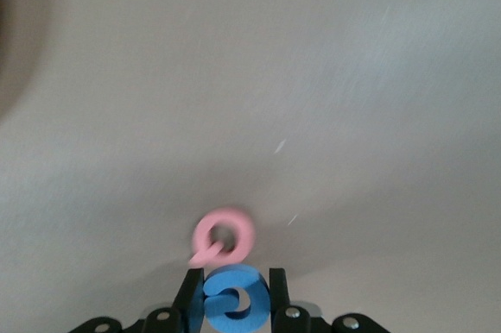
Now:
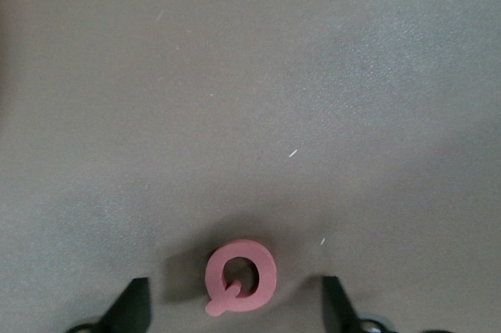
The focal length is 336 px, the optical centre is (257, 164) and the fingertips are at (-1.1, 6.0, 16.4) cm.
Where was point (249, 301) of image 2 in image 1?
[228, 257]
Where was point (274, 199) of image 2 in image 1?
[258, 180]
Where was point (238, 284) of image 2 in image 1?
[220, 244]
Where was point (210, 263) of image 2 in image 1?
[198, 226]
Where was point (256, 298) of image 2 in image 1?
[234, 255]
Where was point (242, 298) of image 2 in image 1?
[223, 255]
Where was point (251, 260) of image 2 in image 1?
[234, 226]
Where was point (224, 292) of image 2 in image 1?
[208, 249]
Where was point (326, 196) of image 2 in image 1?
[302, 183]
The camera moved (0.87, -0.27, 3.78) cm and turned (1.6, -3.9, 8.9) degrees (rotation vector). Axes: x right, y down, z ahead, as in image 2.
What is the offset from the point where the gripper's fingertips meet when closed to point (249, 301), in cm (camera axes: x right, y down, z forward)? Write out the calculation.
Same point in image 1: (228, 257)
Lens distortion: small
With the camera's turn undone = (228, 257) rotated by (-1.6, 3.9, -8.9) degrees = (266, 269)
Parallax in y = 269 − 301 = -32 px
Pixels from centre = 269 − 164 = 105 px
Depth = (focal length × move down − pixels from centre × move ahead) ÷ parallax = (336 × (-0.27) − 105 × 3.78) ÷ (-32) = (-90.72 − 396.9) ÷ (-32) = -487.62 ÷ (-32) = 15.2 cm
Right of the camera = (x − centre x) × depth ÷ focal length = (249 − 257) × 15.2 ÷ 336 = -0.4 cm
Down from the camera = (y − centre y) × depth ÷ focal length = (301 − 164) × 15.2 ÷ 336 = 6.2 cm
Offset = (right, down, depth) − fingertips = (-0.4, 6.2, 15.2) − (-1.1, 6.0, 16.4) = (0.7, 0.2, -1.2) cm
Between the fingers? yes
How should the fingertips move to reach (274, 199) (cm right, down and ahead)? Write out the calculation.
Same point in image 1: (258, 180)
Lens distortion: small
With the camera's turn undone = (258, 180) rotated by (-1.6, 3.9, -8.9) degrees = (284, 187)
Parallax in y = 187 − 199 = -12 px
Pixels from centre = 187 − 164 = 23 px
Depth = (focal length × move down − pixels from centre × move ahead) ÷ parallax = (336 × (-0.27) − 23 × 3.78) ÷ (-12) = (-90.72 − 86.94) ÷ (-12) = -177.66 ÷ (-12) = 14.8 cm
Right of the camera = (x − centre x) × depth ÷ focal length = (274 − 257) × 14.8 ÷ 336 = 0.7 cm
Down from the camera = (y − centre y) × depth ÷ focal length = (199 − 164) × 14.8 ÷ 336 = 1.5 cm
Offset = (right, down, depth) − fingertips = (0.7, 1.5, 14.8) − (-1.1, 6.0, 16.4) = (1.8, -4.5, -1.6) cm
Between the fingers? no
